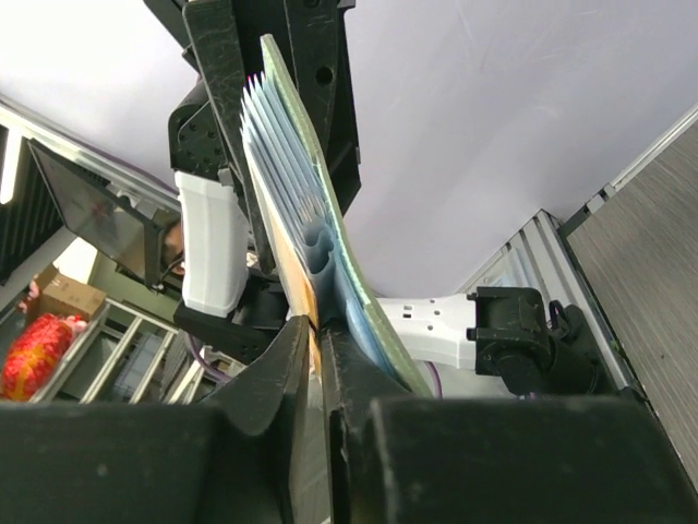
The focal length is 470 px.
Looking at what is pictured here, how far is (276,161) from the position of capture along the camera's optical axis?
0.131m

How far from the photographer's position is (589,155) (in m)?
0.683

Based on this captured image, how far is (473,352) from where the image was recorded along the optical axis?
45.5cm

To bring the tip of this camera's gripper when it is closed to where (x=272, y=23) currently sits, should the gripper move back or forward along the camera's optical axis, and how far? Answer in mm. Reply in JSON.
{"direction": "forward", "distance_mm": 59}

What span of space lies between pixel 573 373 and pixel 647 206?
22.6 cm

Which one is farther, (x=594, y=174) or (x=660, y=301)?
(x=594, y=174)

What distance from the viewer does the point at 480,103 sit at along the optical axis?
654mm

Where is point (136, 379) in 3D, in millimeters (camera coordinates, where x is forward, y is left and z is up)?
(3898, 1808, -1000)

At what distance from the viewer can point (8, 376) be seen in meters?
3.238

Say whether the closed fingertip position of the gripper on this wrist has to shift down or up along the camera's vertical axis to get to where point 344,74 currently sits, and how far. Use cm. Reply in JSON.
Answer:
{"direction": "up", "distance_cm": 11.0}

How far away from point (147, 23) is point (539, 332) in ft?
2.000

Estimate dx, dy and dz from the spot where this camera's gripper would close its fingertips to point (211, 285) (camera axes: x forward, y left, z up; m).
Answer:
(0.290, 0.119, -0.002)

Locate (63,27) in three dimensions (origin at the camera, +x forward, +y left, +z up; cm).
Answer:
(62.5, 39.2, 32.2)

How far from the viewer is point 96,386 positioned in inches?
144.76

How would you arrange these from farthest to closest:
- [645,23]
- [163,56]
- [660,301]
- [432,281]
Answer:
[432,281]
[163,56]
[645,23]
[660,301]

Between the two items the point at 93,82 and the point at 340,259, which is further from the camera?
the point at 93,82

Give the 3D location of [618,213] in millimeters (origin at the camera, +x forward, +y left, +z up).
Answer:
(591, -328, 59)

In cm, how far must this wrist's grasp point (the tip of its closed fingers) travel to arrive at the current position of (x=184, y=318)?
34.6

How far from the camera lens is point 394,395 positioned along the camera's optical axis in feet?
0.274

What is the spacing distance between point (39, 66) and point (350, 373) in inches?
30.91

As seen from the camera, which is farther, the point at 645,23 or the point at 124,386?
the point at 124,386

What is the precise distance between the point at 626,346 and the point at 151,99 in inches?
26.94

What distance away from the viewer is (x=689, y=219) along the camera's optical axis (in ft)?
1.626

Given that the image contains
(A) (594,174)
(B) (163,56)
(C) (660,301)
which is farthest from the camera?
(A) (594,174)

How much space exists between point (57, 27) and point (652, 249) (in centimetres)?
79.6

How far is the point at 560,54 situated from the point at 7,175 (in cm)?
400.1

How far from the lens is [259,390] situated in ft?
0.279
